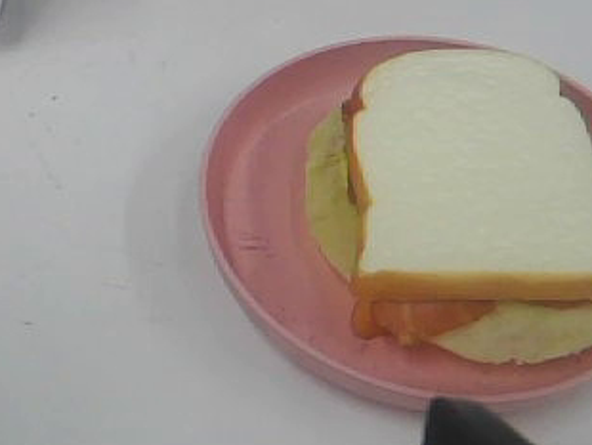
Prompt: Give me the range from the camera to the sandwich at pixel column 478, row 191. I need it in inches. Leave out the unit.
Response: 16.0

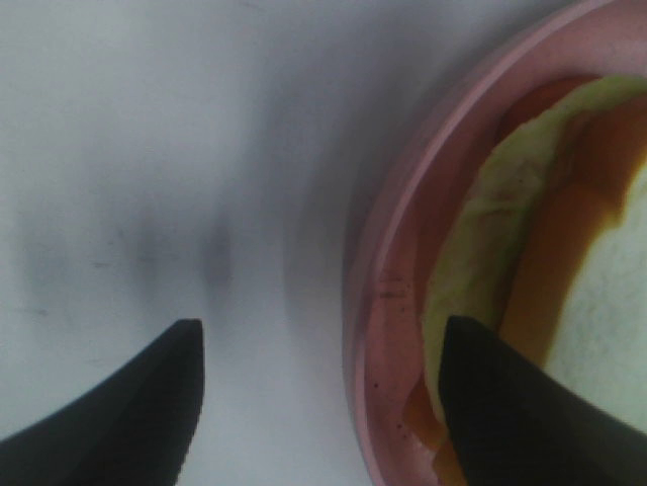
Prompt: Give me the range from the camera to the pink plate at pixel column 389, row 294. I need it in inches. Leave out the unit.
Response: 6.5

